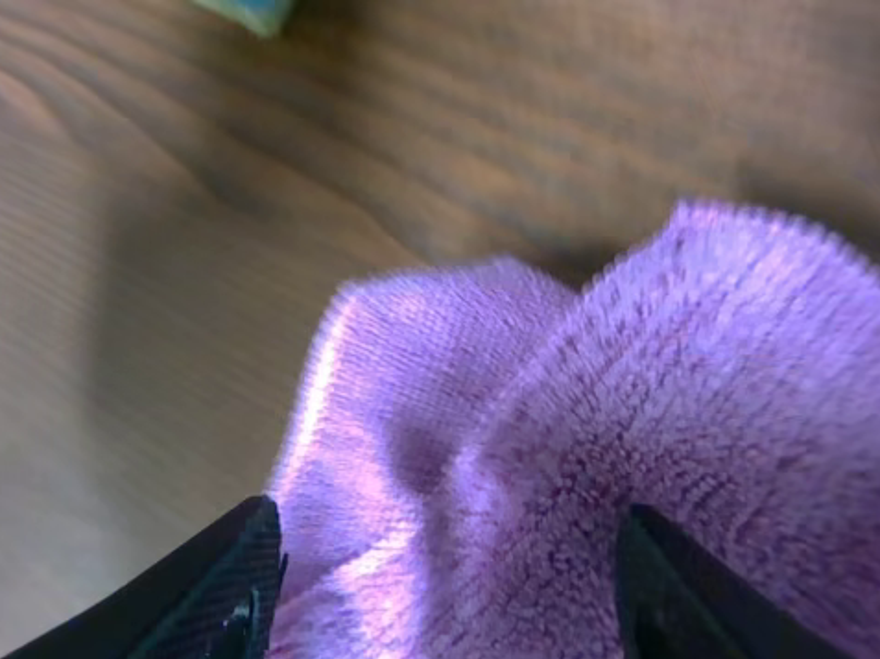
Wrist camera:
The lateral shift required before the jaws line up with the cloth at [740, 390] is 2 in to the right.
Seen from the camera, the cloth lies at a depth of 4 in.
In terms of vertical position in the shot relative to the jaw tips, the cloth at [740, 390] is further up.
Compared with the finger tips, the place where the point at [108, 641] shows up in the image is lower.
